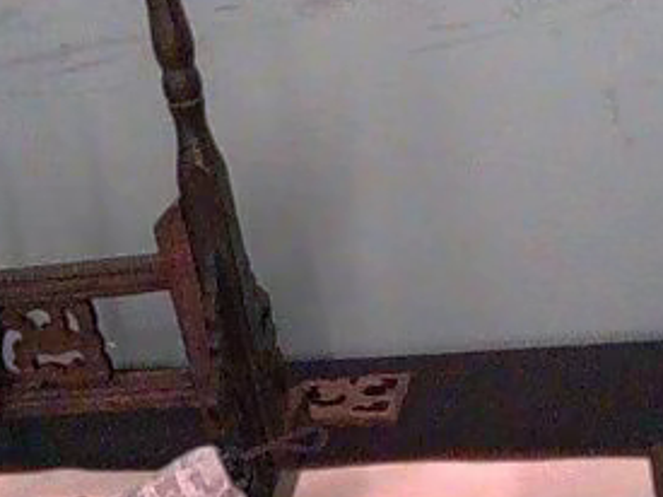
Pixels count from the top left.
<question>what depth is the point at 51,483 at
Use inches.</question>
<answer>15.6 in</answer>
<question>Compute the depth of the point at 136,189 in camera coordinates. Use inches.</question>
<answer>17.6 in</answer>
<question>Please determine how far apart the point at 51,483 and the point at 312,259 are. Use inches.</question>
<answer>5.9 in</answer>
